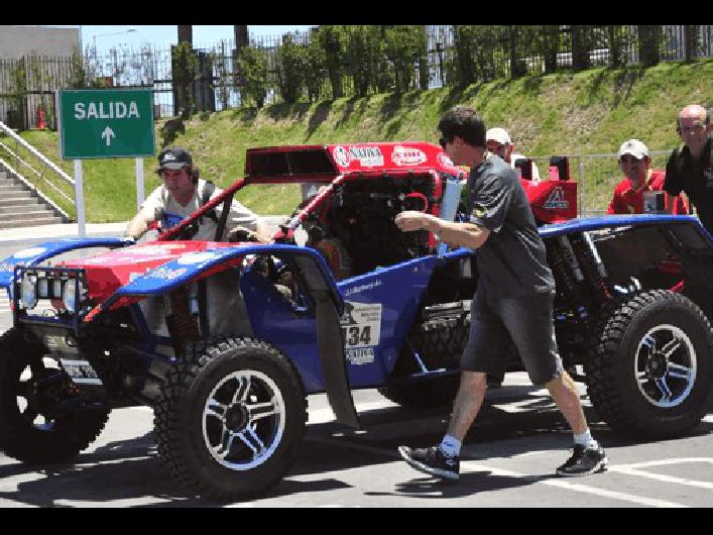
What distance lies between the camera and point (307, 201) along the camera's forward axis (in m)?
8.69

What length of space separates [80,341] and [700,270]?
3982 mm

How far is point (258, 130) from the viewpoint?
46139mm

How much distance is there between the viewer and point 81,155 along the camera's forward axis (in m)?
16.2

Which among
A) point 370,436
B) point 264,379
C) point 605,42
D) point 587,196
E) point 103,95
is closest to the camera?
point 264,379

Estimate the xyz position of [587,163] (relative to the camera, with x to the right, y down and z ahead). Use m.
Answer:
(4.68, -2.12, 31.30)

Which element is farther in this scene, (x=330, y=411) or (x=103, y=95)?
(x=103, y=95)

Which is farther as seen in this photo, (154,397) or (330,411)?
(330,411)

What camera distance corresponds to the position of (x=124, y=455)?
8812mm

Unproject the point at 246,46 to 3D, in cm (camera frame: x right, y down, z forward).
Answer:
(-346, -694, 4854)

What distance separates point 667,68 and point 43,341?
95.5ft

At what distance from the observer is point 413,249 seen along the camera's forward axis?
8.85 meters

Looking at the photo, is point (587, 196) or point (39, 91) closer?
point (587, 196)

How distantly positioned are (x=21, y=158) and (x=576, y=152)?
1621cm

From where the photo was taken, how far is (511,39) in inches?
1578

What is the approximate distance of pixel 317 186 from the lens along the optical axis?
8749mm

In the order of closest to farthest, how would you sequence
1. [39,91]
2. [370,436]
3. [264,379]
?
[264,379]
[370,436]
[39,91]

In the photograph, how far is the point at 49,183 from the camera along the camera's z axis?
4182 centimetres

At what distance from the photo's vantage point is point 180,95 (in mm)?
49872

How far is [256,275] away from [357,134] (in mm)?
34737

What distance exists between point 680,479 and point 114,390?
2860 millimetres

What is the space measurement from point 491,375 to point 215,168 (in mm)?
37418

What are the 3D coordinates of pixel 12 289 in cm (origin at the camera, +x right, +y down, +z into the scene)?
(-186, 12, 832)
